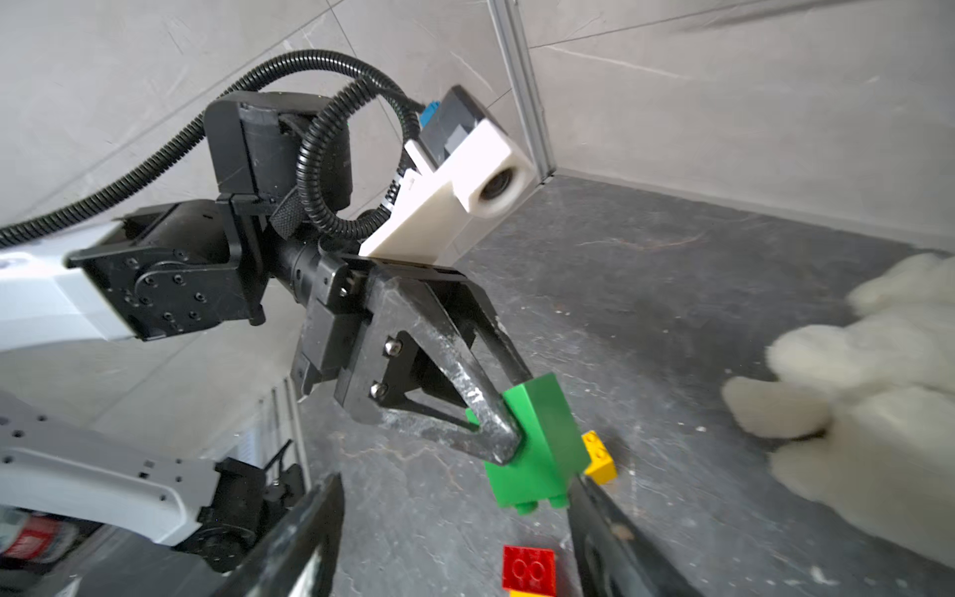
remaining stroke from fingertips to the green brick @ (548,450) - 2.6 cm
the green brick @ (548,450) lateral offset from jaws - 3.2 cm right
